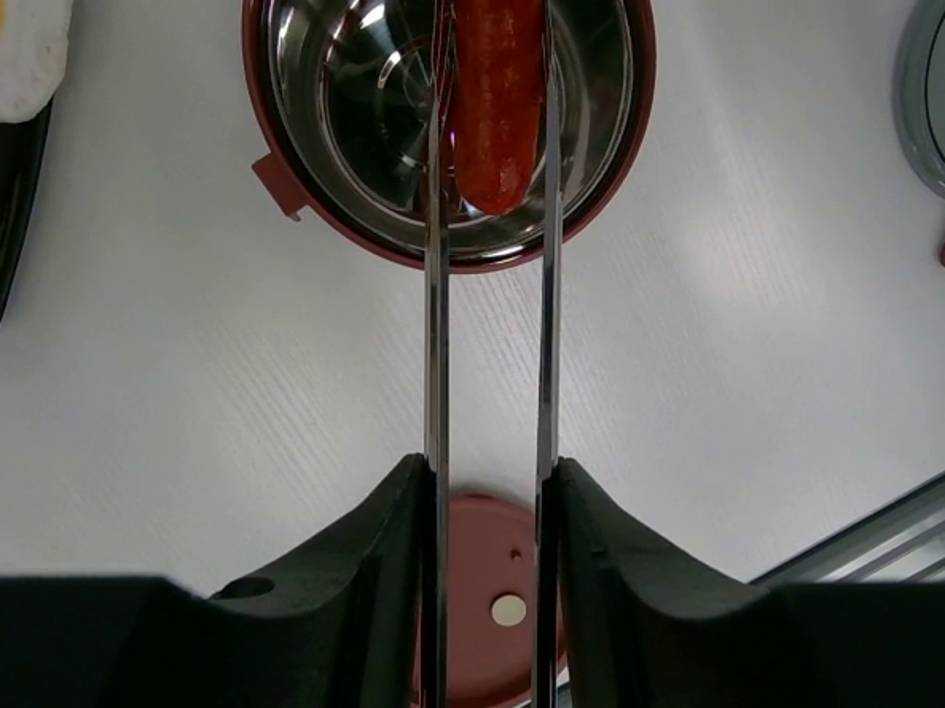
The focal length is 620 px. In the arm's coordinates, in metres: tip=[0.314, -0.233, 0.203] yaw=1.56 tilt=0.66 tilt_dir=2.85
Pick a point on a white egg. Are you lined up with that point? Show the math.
White egg: pixel (27, 27)
Where the gripper would land if lowered straight down: (423, 344)
Error right in the image: about -0.154 m
Error up in the image: about 0.132 m
Image right, in the arm's axes = (cos(yaw), sin(yaw)) = (cos(1.56), sin(1.56)) = (0.011, 1.000)
Image up, in the arm's axes = (-sin(yaw), cos(yaw)) = (-1.000, 0.011)
Move = error right * image right + error up * image up = -0.154 * (0.011, 1.000) + 0.132 * (-1.000, 0.011) = (-0.134, -0.153) m
Target = tip + move = (0.314, -0.233) + (-0.134, -0.153) = (0.180, -0.386) m
Length of the move = sqrt((-0.134)^2 + (-0.153)^2) = 0.203 m
Lined up (within 0.02 m)? 0.203 >= 0.02, so no
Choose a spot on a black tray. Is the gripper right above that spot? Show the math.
Black tray: pixel (16, 144)
Where the gripper would land if lowered straight down: (423, 344)
Error right in the image: about -0.171 m
Error up in the image: about 0.091 m
Image right, in the arm's axes = (cos(yaw), sin(yaw)) = (cos(1.56), sin(1.56)) = (0.011, 1.000)
Image up, in the arm's axes = (-sin(yaw), cos(yaw)) = (-1.000, 0.011)
Move = error right * image right + error up * image up = -0.171 * (0.011, 1.000) + 0.091 * (-1.000, 0.011) = (-0.093, -0.170) m
Target = tip + move = (0.314, -0.233) + (-0.093, -0.170) = (0.221, -0.403) m
Length of the move = sqrt((-0.093)^2 + (-0.170)^2) = 0.194 m
Lined up (within 0.02 m)? 0.194 >= 0.02, so no
